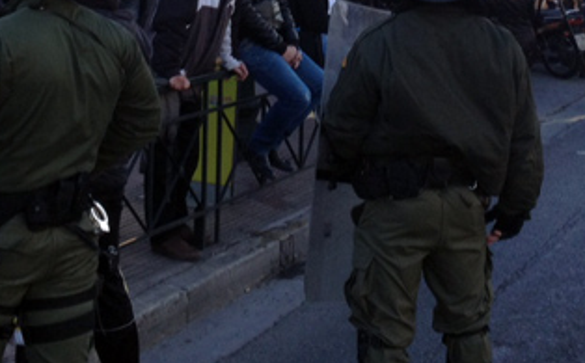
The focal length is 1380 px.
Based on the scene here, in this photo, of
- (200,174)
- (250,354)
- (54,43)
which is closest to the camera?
(54,43)

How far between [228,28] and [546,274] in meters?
2.17

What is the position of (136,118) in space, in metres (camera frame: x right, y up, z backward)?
(-0.46, 0.19, -4.12)

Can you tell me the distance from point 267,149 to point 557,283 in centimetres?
188

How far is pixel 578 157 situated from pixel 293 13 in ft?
9.86

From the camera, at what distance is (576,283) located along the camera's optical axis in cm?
729

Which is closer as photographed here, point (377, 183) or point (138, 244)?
point (377, 183)

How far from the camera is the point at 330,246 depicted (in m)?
5.03

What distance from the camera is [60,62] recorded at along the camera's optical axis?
3734 mm

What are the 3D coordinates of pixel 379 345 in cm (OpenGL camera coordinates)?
(27, -51, -435)

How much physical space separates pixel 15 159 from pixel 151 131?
0.55 metres

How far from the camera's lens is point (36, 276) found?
3814 millimetres

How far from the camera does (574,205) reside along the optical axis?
9.22m

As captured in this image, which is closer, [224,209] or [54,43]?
[54,43]

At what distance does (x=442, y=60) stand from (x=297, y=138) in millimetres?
5207

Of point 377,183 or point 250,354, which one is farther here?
point 250,354

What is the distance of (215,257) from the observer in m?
6.99

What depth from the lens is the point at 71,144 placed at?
383cm

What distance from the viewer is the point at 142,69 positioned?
13.3 feet

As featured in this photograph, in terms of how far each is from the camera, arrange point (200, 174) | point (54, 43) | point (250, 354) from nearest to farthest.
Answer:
point (54, 43)
point (250, 354)
point (200, 174)

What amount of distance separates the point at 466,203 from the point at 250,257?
2762 millimetres

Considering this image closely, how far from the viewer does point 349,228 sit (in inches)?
199

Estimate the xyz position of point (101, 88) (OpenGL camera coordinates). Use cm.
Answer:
(-54, 26, -387)
